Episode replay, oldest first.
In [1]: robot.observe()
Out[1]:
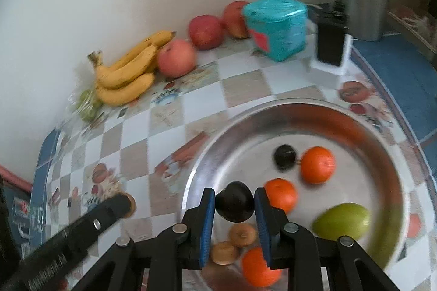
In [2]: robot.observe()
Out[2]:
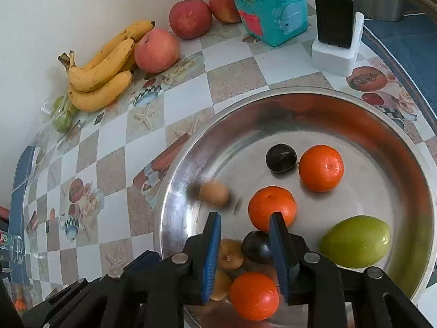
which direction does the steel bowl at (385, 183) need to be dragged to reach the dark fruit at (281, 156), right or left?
left
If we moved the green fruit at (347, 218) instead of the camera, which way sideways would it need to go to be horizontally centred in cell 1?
left
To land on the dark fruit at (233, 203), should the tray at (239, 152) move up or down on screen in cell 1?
down
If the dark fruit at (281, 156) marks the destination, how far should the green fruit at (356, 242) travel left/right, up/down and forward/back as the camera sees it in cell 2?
left 1.8 in / up 2.3 in / forward 2.0 in
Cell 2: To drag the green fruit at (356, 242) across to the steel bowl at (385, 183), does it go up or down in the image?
up
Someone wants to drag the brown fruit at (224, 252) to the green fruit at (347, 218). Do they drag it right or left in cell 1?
right
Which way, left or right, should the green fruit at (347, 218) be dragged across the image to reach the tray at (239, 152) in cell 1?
left
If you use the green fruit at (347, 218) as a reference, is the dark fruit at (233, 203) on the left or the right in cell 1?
left
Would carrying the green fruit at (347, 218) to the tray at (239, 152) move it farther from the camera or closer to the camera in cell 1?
farther
